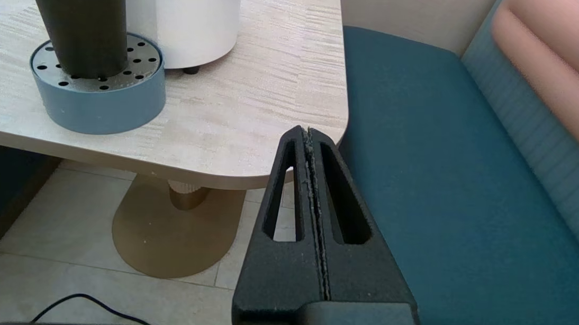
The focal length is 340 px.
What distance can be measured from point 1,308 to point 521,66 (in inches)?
61.61

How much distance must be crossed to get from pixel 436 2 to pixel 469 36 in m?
0.212

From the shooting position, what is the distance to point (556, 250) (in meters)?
0.739

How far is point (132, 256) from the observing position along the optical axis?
3.205 ft

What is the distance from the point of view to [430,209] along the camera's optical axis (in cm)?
75.1

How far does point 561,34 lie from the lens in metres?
0.893

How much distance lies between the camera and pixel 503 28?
1.114 meters

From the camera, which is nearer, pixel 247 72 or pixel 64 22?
pixel 64 22

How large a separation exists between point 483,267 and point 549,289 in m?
0.127

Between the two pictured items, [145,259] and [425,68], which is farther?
[425,68]

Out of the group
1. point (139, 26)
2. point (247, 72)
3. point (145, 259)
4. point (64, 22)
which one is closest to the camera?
point (64, 22)

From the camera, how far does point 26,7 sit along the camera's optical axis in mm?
443

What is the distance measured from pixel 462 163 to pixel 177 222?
83.5 cm

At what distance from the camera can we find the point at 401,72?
1.153 m

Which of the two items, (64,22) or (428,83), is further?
(428,83)

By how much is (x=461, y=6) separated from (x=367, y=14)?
34.9cm

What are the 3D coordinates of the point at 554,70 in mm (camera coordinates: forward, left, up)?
(900, -682, 238)

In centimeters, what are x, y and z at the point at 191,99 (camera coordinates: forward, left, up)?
(37.9, 11.1, 7.1)

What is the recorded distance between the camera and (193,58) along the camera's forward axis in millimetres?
403

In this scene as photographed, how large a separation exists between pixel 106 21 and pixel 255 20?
310 mm

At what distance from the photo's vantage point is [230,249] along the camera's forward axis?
105.4 cm

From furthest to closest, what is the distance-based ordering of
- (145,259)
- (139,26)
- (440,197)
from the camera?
1. (145,259)
2. (440,197)
3. (139,26)

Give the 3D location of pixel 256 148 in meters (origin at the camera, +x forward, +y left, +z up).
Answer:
(0.333, 0.033, 0.014)
